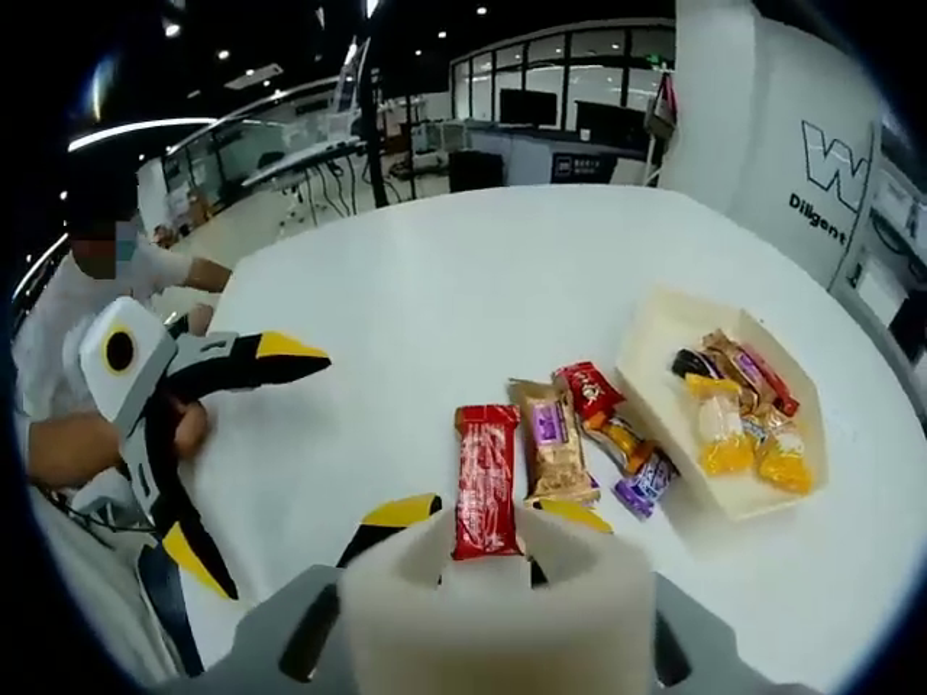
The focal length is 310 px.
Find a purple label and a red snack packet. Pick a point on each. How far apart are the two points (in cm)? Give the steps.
Purple label: at (548, 423), depth ≈ 16.3 cm
Red snack packet: at (484, 426), depth ≈ 16.3 cm
Gap across the image ≈ 3.5 cm
Depth gap = 16.3 - 16.3 = 0.0 cm
Distance = √(gap across the image² + depth gap²) = √(3.5² + 0.0²) = 3.5 cm
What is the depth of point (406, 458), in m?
0.17
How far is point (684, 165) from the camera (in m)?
1.56
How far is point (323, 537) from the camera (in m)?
0.13
